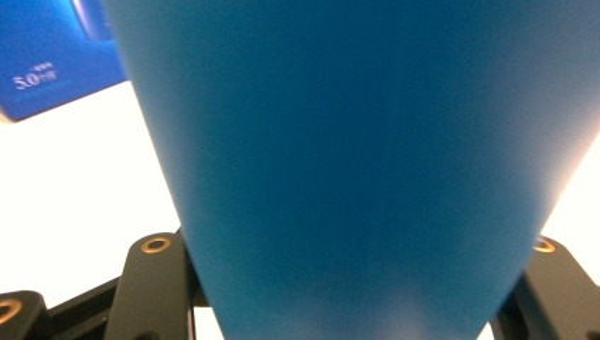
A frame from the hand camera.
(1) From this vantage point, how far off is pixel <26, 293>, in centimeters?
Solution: around 6.7 cm
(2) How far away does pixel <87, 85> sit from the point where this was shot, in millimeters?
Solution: around 322 mm
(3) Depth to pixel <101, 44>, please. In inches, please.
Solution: around 12.5 in
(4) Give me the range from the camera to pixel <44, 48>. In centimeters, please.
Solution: around 28.5 cm
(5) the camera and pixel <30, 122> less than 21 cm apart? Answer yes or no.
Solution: no
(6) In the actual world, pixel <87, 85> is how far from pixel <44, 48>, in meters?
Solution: around 0.046 m
